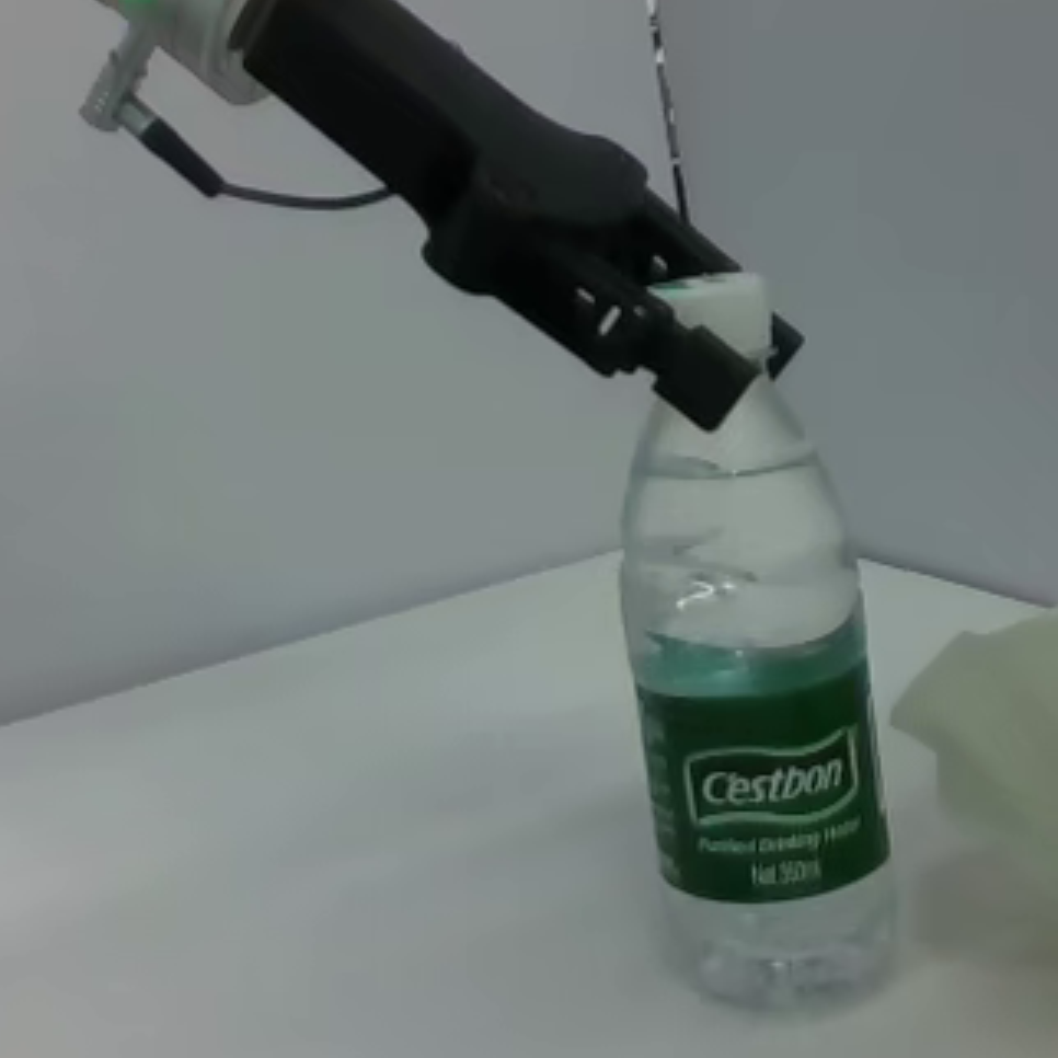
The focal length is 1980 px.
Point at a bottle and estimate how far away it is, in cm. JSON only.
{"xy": [740, 579], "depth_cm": 46.9}
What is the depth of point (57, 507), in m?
0.873
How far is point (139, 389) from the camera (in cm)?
88.0
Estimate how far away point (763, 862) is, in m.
0.479
